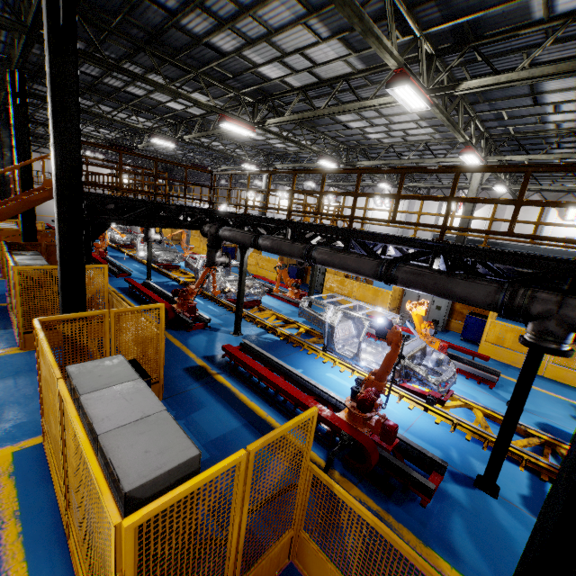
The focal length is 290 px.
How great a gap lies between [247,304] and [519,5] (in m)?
11.5

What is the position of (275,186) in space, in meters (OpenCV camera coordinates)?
(-1.87, -15.57, 44.28)

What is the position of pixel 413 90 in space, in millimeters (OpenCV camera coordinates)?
(3053, -4804, 7004)

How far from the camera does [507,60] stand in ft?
25.8

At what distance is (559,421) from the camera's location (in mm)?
7629

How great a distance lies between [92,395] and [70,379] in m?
0.49

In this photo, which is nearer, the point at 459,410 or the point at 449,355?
the point at 459,410

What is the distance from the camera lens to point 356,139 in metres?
16.8

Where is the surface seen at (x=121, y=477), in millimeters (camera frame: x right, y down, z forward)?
(-1260, 1430, 2174)

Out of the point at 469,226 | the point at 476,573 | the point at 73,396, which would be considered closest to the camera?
the point at 73,396

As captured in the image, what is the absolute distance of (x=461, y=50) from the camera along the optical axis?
7.45 meters

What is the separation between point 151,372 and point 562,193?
1216 inches

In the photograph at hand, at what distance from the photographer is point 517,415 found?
478 centimetres

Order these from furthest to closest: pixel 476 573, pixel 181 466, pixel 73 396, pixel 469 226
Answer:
pixel 469 226 > pixel 476 573 > pixel 73 396 > pixel 181 466

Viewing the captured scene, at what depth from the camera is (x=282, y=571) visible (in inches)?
141

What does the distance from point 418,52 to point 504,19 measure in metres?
1.80

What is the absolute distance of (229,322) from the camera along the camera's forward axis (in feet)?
37.1

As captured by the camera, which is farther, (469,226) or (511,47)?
(469,226)

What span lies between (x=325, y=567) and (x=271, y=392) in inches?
157

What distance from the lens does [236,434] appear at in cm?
570

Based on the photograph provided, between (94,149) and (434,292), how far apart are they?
109ft

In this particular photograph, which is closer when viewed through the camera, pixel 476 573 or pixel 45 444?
pixel 476 573

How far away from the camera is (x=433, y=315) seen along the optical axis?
1387 centimetres
